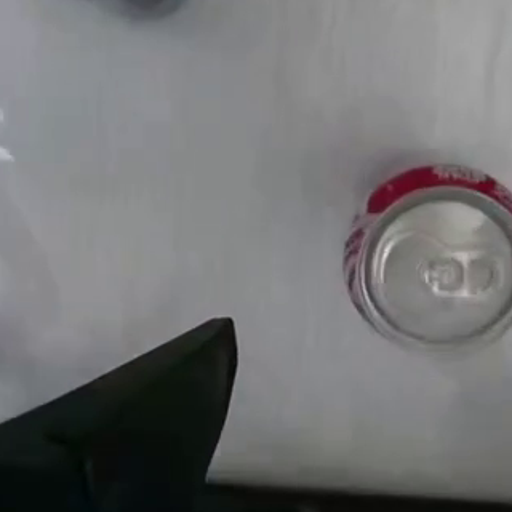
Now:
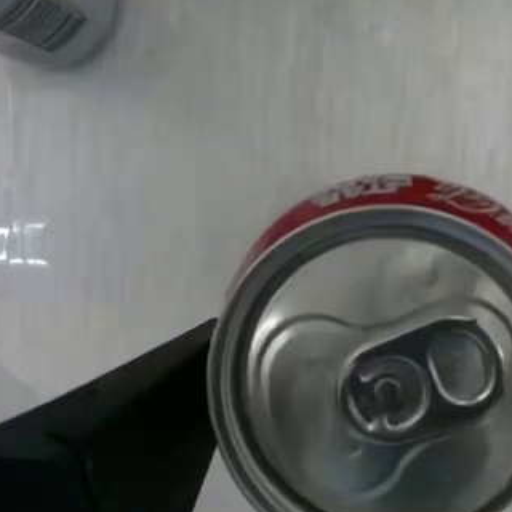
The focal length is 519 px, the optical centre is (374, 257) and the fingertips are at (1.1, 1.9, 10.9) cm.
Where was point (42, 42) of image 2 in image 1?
[142, 6]
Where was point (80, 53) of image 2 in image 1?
[162, 9]
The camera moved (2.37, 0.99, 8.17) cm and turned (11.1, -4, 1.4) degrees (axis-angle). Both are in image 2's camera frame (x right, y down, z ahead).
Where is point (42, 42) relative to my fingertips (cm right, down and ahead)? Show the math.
Match in image 1: (142, 6)
Lens distortion: small
Without the rotation = (142, 6) rotated by (-11.1, 4, -1.4) degrees = (194, 130)
Disparity in x = 194 - 42 = 152 px
Pixels from centre = 194 - 374 = -180 px
Depth = (focal length · move right - pixels from centre · move ahead) / disparity = (519 · 2.37 - (-180) · 8.17) / 152 = (1230.03 - (-1470.6)) / 152 = 2700.63 / 152 = 17.8 cm
Right of the camera ≈ -11.5 cm
Down from the camera ≈ -7.5 cm
Offset = (right, down, depth) - fingertips = (-11.5, -7.5, 17.8) - (1.1, 1.9, 10.9) = (-12.6, -9.4, 6.9) cm
Between the fingers? no
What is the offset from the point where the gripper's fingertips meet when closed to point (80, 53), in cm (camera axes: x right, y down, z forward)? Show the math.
Match in image 1: (162, 9)
Lens distortion: small
Without the rotation = (162, 9) rotated by (-11.1, 4, -1.4) degrees = (211, 132)
Disparity in x = 211 - 80 = 131 px
Pixels from centre = 211 - 374 = -163 px
Depth = (focal length · move right - pixels from centre · move ahead) / disparity = (519 · 2.37 - (-163) · 8.17) / 131 = (1230.03 - (-1331.71)) / 131 = 2561.74 / 131 = 19.6 cm
Right of the camera ≈ -11.3 cm
Down from the camera ≈ -7.8 cm
Offset = (right, down, depth) - fingertips = (-11.3, -7.8, 19.6) - (1.1, 1.9, 10.9) = (-12.4, -9.7, 8.7) cm
Between the fingers? no
